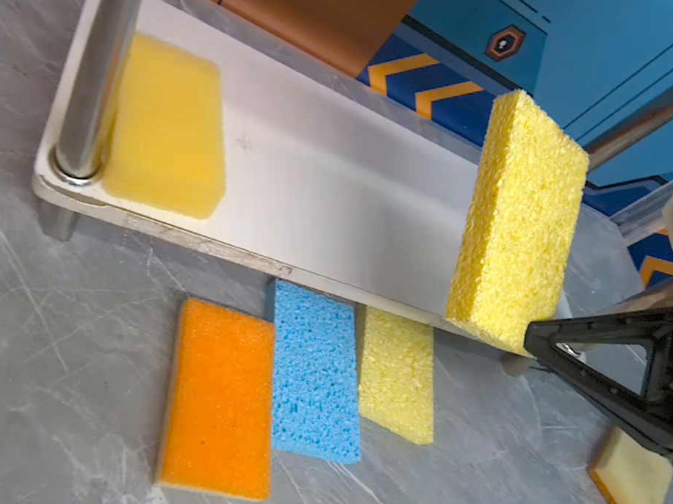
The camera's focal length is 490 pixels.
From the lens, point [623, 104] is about 79 cm away.
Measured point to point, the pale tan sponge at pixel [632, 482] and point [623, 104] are 49 cm apart.
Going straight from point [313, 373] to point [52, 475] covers 19 cm.
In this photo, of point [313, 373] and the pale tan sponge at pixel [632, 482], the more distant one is the pale tan sponge at pixel [632, 482].
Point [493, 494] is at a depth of 45 cm.
